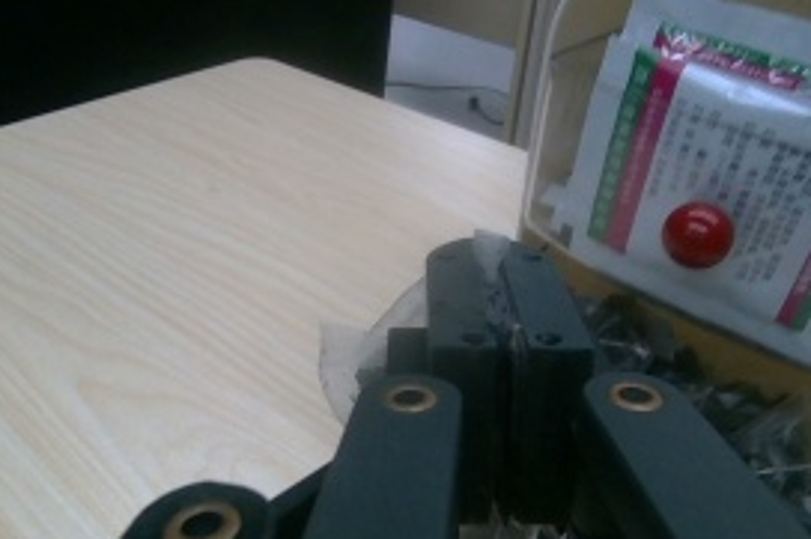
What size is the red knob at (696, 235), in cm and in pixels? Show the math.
Real span ~ 1.6 cm
Edge pixels: (673, 259), (720, 212)
Apparent span = sqrt((720 - 673)**2 + (259 - 212)**2) = 66 px
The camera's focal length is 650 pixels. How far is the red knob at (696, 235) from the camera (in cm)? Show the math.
Depth = focal length * real span / apparent span = 650 * 1.6 / 66 = 15.8 cm
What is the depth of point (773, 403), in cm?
21.3
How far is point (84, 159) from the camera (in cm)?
44.8
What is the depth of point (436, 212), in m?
0.424
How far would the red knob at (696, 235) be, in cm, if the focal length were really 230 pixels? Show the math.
Depth = focal length * real span / apparent span = 230 * 1.6 / 66 = 5.6 cm
